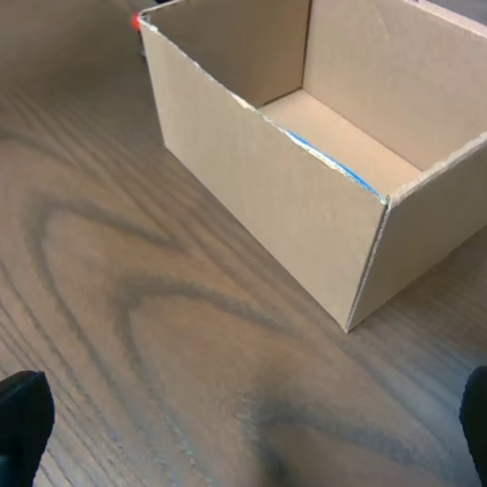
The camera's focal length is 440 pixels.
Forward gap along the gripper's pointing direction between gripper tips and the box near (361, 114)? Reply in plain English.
Looks like 26.8 centimetres.
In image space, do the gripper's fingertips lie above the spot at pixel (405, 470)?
Yes.
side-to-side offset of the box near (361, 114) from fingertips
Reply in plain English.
8.1 centimetres right to line up with the box near (361, 114).
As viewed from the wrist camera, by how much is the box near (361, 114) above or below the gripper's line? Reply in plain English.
Estimate: 2.2 centimetres up.
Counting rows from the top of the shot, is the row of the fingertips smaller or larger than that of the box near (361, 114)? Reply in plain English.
The row number is larger for the fingertips.
